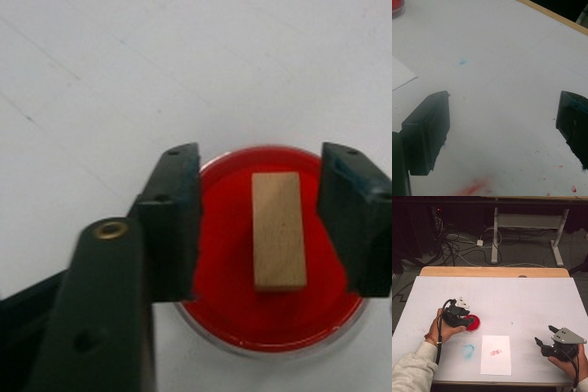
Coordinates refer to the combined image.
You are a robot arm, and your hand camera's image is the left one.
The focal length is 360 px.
Need the wooden block near 280,231's length. Measure in centimeters.
It's 3.4 cm long.

Looking at the picture, what's the actual width of the wooden block near 280,231, in centimeters?
About 1.4 cm.

How far does the wooden block near 280,231 lie from the point of view of this shot, in centimeters?
Depth: 10.5 cm.

